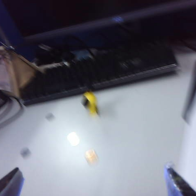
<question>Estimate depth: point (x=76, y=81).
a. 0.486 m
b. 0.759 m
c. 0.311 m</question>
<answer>a.</answer>
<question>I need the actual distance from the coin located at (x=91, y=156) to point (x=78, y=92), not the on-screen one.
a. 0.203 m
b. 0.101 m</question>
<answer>a.</answer>
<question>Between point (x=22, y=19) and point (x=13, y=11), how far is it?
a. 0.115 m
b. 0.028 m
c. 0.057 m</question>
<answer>b.</answer>
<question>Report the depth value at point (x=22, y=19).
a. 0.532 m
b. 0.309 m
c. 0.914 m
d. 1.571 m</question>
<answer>a.</answer>
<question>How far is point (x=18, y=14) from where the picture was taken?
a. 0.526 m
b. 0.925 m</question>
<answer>a.</answer>
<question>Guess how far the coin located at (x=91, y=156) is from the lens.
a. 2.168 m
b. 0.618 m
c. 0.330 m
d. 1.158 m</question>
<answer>c.</answer>
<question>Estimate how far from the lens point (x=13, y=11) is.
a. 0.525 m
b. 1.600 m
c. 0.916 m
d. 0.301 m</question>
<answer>a.</answer>
